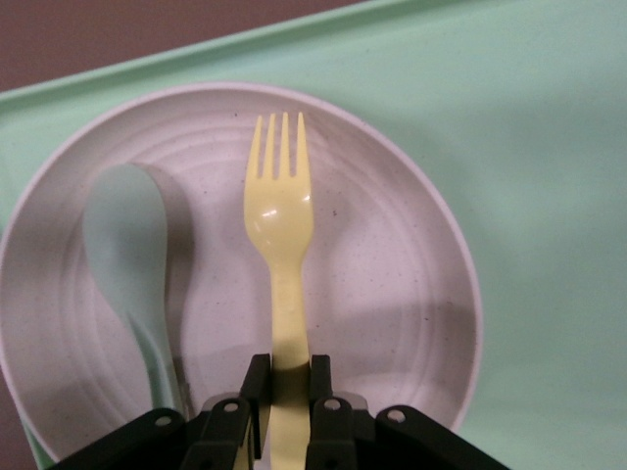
What depth does the camera see pixel x=49, y=350 at? [inches] Answer: 6.7 inches
What's the camera's distance to the muted green spoon at x=127, y=246? [inches] Answer: 6.0 inches
Please compute the straight-line distance between the muted green spoon at x=127, y=246 and the plate at x=393, y=254. [inches] Answer: 4.3 inches
When you look at this photo, can you tell me which of the two, the plate at x=393, y=254 or the pale-yellow fork at x=280, y=215, is positioned farther away from the camera that took it? Answer: The plate
How far is the pale-yellow fork at x=280, y=215 to pixel x=449, y=123? [inches] Answer: 3.2 inches
How much distance separates the camera from pixel x=600, y=135? [inches] Answer: 6.2 inches
Give the depth of pixel x=185, y=154 relative to the camera. [inches] Answer: 6.3 inches
How far does pixel x=525, y=77 sit from pixel x=185, y=154? [inches] Answer: 5.7 inches
